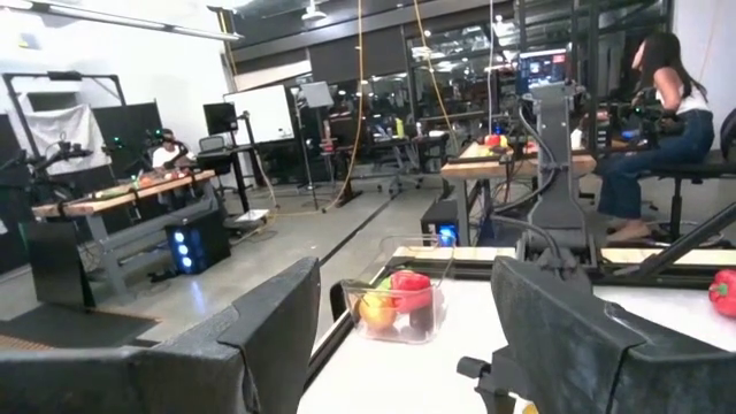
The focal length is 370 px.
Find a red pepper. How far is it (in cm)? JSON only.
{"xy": [409, 282], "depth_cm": 68.1}
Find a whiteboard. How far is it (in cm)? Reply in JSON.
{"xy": [265, 102], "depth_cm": 463.8}
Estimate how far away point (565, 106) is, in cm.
48.4
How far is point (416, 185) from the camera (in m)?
5.123
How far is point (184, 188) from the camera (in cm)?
362.7
